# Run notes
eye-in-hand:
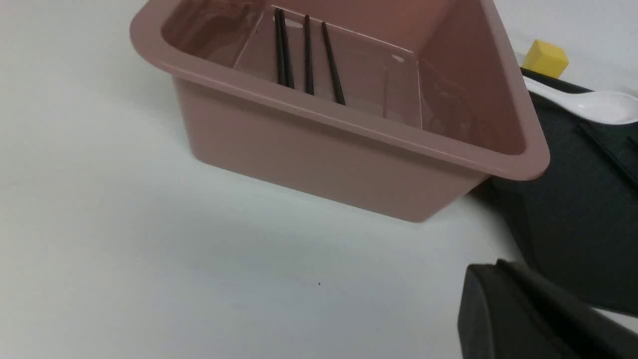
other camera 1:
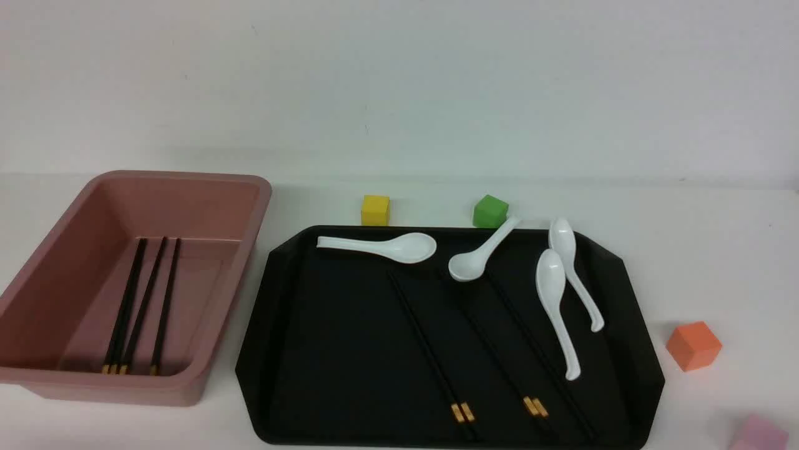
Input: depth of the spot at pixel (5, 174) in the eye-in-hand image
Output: 237 mm.
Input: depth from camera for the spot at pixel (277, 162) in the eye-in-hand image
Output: About 261 mm from the camera.
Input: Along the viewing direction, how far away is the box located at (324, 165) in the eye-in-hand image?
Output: I'd say 255 mm.
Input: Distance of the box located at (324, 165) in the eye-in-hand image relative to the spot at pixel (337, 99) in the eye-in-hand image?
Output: Looks like 128 mm.
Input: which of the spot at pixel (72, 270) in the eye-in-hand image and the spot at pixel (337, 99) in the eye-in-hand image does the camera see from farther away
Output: The farther one is the spot at pixel (337, 99) in the eye-in-hand image.
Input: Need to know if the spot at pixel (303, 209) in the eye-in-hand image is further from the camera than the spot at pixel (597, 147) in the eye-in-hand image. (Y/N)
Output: N
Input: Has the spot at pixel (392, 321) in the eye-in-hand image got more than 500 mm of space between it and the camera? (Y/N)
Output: N
